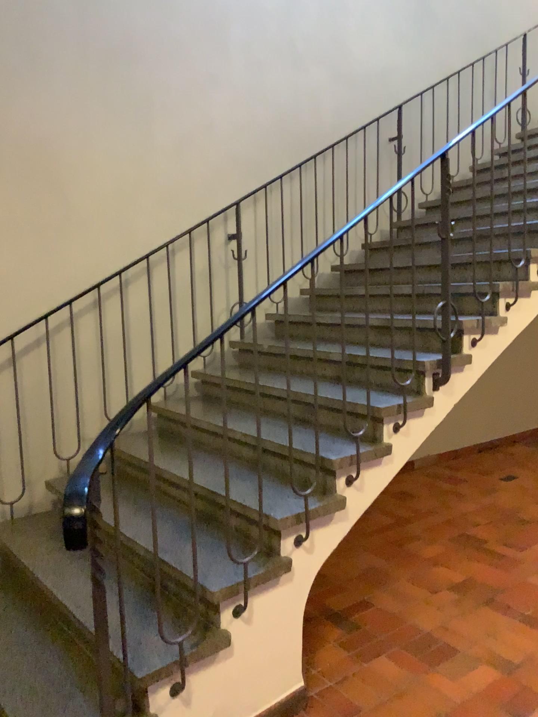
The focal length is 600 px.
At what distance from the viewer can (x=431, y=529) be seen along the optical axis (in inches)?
157

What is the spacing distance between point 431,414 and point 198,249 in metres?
1.95

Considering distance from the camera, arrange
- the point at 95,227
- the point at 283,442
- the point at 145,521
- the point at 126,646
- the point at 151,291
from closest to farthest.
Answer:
the point at 126,646 → the point at 145,521 → the point at 283,442 → the point at 95,227 → the point at 151,291

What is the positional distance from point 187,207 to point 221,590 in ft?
8.45

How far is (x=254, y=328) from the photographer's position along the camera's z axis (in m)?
4.10

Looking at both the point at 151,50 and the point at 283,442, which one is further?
the point at 151,50

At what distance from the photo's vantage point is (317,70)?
14.6ft

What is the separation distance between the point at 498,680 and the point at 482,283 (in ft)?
5.96

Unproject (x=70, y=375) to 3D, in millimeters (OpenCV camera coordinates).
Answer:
(-1159, 145, 3510)

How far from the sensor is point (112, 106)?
3.54 metres

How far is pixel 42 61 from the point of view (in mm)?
3281

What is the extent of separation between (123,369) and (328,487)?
1.77 meters

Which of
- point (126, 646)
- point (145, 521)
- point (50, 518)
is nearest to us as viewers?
point (126, 646)

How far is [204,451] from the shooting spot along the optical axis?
298cm

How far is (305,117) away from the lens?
4434 millimetres

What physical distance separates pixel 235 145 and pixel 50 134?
1.25 m

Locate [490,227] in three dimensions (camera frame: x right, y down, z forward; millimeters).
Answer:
(1367, -760, 3676)

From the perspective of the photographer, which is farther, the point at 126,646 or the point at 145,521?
the point at 145,521

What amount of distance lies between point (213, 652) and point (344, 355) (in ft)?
4.89

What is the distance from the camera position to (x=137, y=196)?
367 centimetres

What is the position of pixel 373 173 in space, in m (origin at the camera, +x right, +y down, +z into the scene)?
(0.83, -1.41, 4.75)

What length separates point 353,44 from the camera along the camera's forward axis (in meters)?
4.68

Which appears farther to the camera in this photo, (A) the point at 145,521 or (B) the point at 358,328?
(B) the point at 358,328
